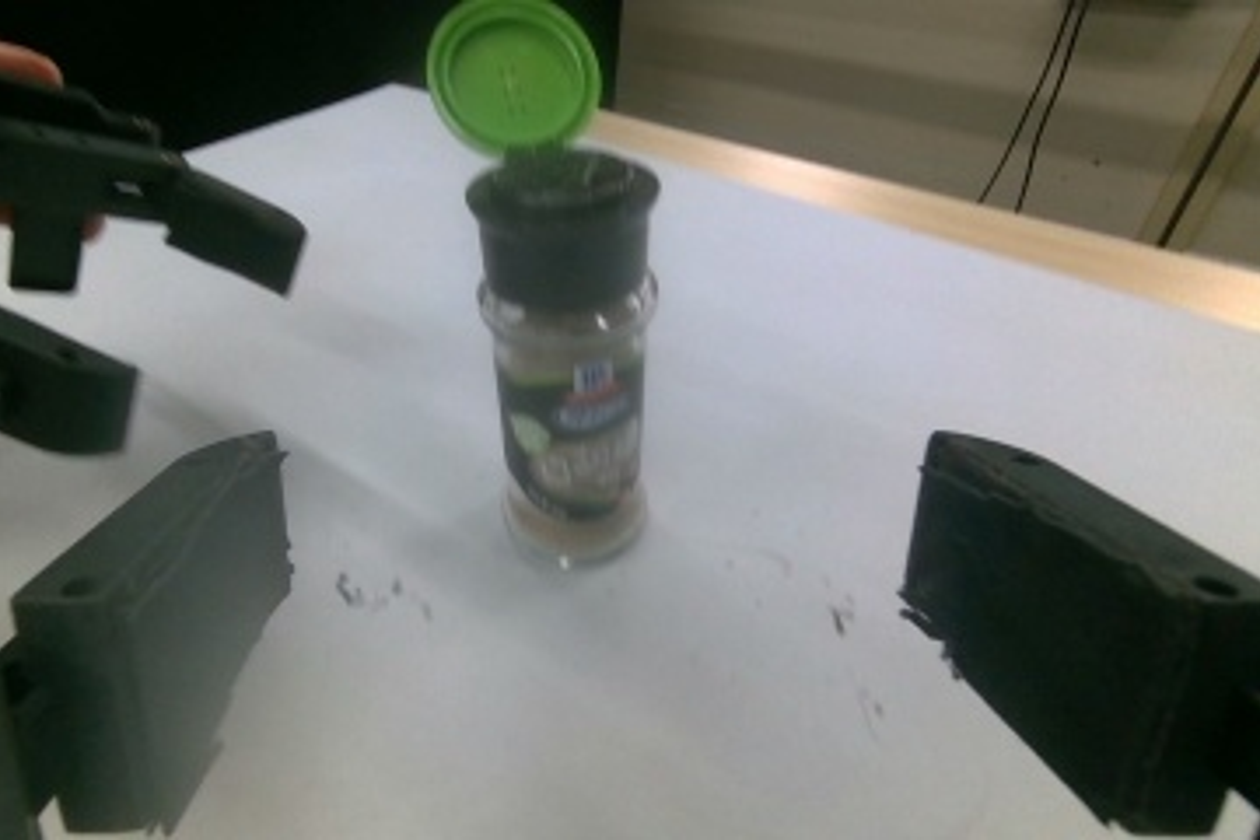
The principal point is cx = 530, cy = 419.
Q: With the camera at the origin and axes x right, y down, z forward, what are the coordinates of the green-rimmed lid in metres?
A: -0.004, -0.087, 0.184
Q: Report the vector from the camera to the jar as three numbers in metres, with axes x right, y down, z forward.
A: 0.007, -0.044, 0.153
